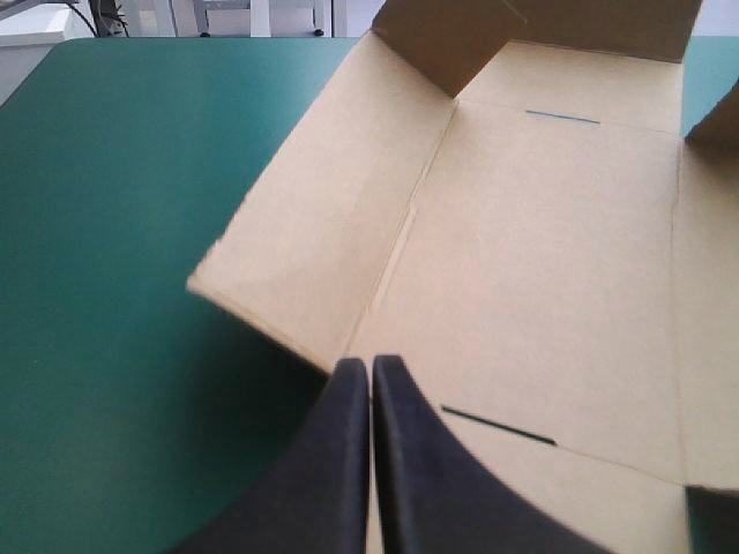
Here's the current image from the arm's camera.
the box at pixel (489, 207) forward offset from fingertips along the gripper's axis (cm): 25.4
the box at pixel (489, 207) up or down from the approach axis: down
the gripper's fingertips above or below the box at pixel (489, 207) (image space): below
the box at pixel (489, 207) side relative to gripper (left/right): right
